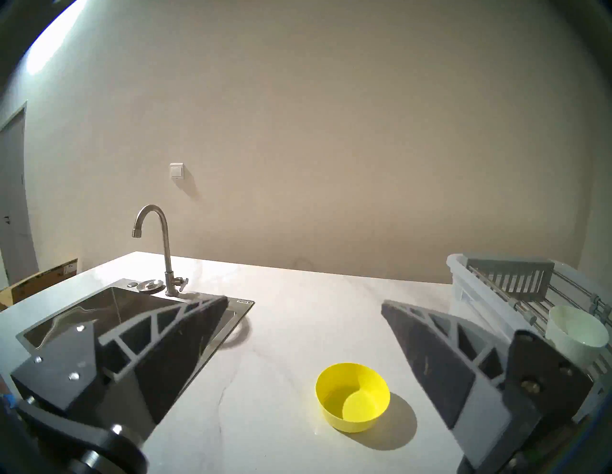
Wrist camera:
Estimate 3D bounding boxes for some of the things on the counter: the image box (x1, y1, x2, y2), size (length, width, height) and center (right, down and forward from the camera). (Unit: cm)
1. yellow bowl: [316, 363, 390, 433], [11.5, 11.1, 4.5], [7.9, 26.7, 35.3] cm

